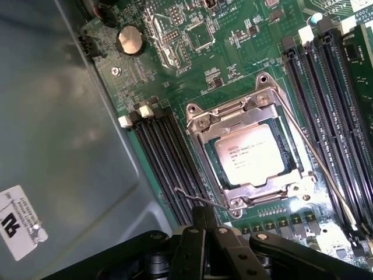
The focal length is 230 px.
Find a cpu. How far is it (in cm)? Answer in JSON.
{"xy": [250, 154], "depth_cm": 17.0}
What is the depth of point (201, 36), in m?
0.164
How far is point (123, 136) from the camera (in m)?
0.198
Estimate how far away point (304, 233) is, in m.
0.181
